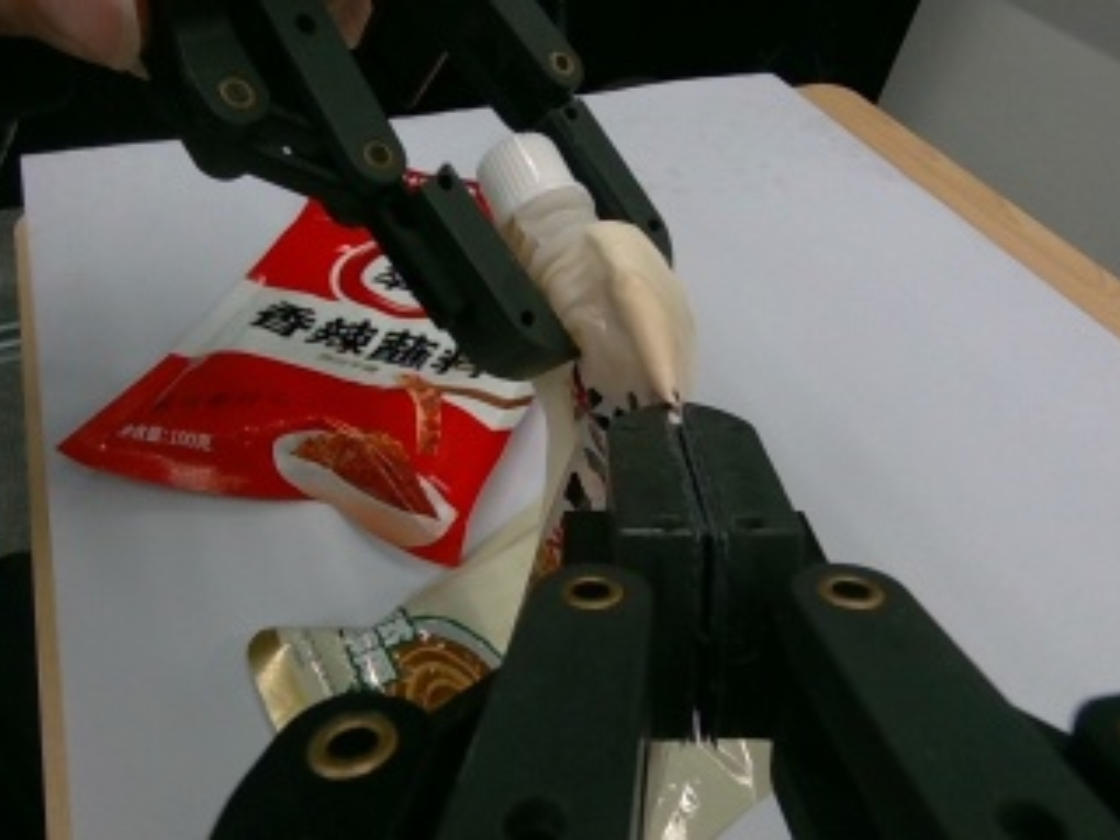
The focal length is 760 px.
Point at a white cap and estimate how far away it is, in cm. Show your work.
Location: (523, 173)
Endpoints: (482, 184), (565, 167)
Apparent size = sqrt((565 - 482)^2 + (184 - 167)^2) = 85 px
Real size: about 1.6 cm
Distance = focal length * real size / apparent size = 760 * 1.6 / 85 = 14.3 cm
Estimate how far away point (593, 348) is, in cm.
12.7
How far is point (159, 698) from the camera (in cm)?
23.1
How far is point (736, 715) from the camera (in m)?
0.082
